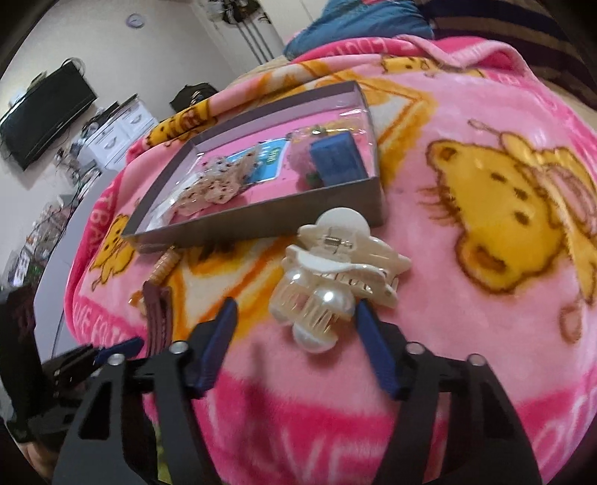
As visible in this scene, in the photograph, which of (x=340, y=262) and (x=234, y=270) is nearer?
(x=340, y=262)

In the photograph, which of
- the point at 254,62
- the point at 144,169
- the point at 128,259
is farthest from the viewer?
the point at 254,62

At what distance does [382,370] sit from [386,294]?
4.3 centimetres

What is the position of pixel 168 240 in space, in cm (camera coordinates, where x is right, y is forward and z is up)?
(-13.3, 20.9, 0.6)

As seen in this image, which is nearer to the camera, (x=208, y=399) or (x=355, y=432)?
(x=355, y=432)

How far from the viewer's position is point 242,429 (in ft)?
0.353

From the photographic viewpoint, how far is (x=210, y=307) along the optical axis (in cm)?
16.5

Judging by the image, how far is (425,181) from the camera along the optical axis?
15.5cm

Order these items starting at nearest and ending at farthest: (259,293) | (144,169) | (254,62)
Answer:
(259,293) < (144,169) < (254,62)

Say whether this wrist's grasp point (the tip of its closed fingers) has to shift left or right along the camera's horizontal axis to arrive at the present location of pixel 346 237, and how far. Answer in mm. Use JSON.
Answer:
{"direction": "right", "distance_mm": 24}

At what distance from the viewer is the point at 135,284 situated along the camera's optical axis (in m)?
0.226

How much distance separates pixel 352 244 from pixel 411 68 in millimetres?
415

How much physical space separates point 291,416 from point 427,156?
0.222 meters

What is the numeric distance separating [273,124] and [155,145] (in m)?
0.374

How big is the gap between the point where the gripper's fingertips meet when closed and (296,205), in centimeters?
6.4

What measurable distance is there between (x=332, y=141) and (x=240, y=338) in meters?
0.145

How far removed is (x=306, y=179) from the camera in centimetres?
18.6

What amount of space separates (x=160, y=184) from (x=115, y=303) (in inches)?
7.57

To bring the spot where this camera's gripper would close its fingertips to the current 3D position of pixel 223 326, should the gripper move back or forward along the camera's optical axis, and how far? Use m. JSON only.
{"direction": "back", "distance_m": 0.035}

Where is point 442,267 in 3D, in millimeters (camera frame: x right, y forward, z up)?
(83, 112, -12)

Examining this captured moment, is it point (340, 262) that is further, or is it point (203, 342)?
point (340, 262)

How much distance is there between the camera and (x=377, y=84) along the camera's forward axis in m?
0.288

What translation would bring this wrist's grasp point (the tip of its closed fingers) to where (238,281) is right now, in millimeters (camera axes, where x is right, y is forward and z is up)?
(-46, 39, 9)

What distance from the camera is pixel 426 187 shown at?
0.497 feet

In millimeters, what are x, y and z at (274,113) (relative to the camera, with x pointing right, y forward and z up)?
(-34, 304, 200)

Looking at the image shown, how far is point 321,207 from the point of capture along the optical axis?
0.466 ft

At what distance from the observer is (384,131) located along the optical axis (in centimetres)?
21.3
